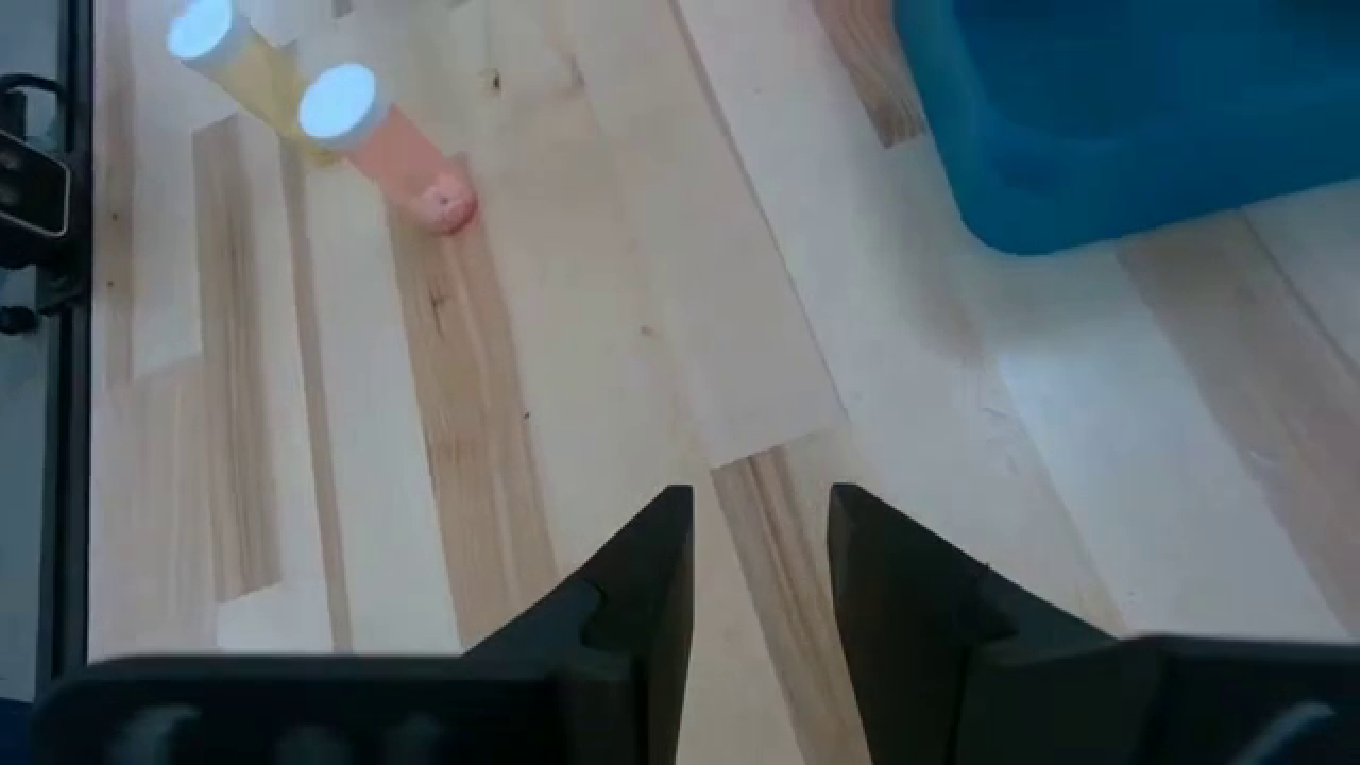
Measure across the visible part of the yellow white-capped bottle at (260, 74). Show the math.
Actual span: about 2.3 cm
Edge pixels: (240, 102), (278, 51)
Apparent span = sqrt((278 - 240)^2 + (102 - 51)^2) = 64 px
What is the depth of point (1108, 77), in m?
0.21
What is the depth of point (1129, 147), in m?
0.14
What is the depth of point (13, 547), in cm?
26.3
